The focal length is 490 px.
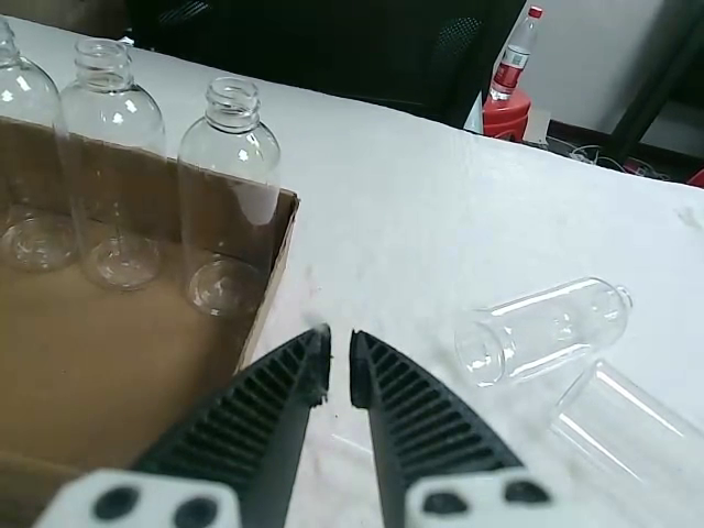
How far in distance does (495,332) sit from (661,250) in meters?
0.192

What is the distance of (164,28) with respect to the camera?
0.614m

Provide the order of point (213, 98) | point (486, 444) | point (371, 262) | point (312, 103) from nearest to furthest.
point (486, 444) < point (213, 98) < point (371, 262) < point (312, 103)

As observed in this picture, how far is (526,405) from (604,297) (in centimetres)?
11.3

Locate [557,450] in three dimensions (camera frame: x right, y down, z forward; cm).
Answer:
(9.3, 8.9, 23.8)

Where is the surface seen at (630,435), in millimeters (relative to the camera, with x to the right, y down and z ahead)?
(136, 87, 253)

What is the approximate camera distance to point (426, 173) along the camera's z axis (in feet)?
1.249

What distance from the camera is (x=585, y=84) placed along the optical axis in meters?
2.107

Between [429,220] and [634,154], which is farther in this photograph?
[634,154]

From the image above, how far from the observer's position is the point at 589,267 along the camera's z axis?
0.341 m

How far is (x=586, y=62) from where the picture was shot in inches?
80.10

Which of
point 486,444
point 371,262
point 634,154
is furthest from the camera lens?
point 634,154

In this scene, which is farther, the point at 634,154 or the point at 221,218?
the point at 634,154

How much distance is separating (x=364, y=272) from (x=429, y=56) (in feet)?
1.319

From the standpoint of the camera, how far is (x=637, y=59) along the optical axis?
2.011m

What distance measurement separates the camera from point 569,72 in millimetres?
2074

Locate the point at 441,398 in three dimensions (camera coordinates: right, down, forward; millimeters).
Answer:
(17, 28, 105)

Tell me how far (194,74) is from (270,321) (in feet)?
0.841

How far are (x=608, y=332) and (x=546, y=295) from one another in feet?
0.136

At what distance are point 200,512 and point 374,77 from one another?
61.2 cm

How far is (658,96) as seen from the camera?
204.1cm

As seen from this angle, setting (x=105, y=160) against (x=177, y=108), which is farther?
(x=177, y=108)

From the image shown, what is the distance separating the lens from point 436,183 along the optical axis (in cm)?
37.3
